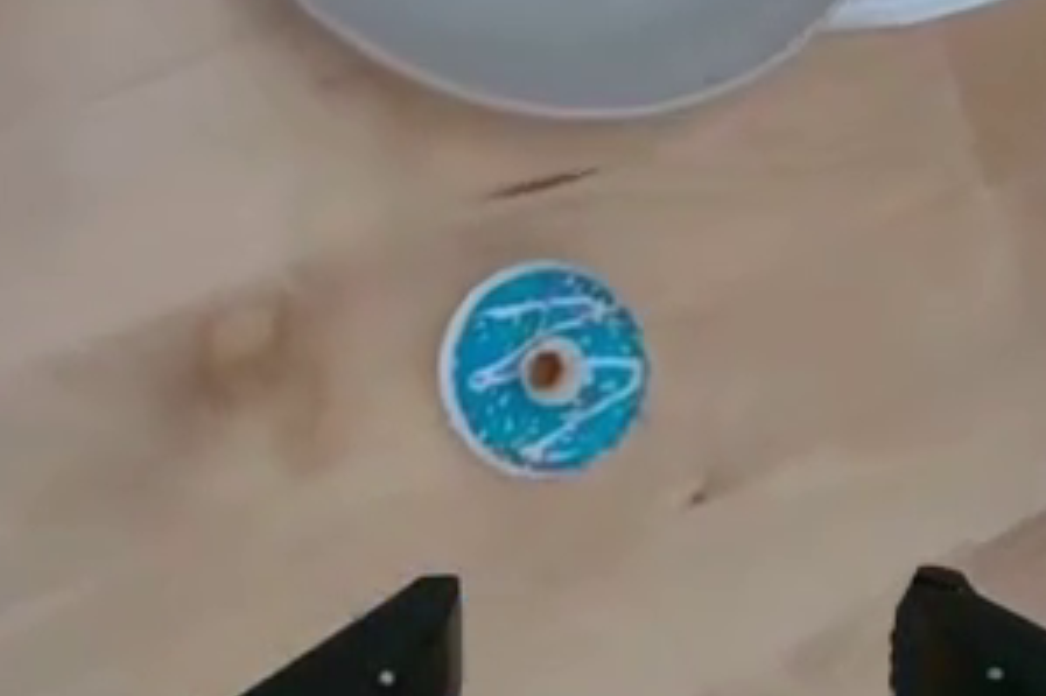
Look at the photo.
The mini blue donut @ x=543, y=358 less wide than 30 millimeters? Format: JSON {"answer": false}
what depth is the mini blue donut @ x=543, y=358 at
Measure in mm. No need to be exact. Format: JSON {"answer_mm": 261}
